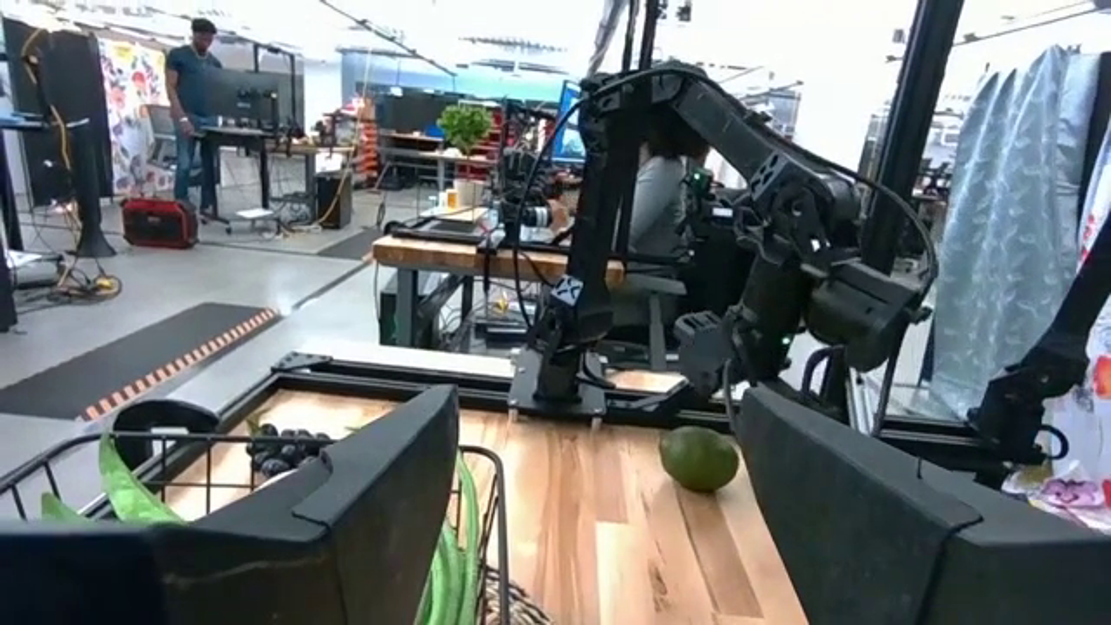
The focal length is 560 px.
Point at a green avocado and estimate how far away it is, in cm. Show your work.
Position in the image: (698, 455)
Edge pixels: (694, 490), (703, 428)
Size in pixels = √((703 - 694)² + (490 - 428)²) = 63 px
Real size ≈ 6.8 cm
Distance = focal length · real size / size in pixels = 560 · 6.8 / 63 = 60.4 cm
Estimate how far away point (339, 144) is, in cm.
520.8
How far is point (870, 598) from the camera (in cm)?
7.0
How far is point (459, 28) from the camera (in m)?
4.935
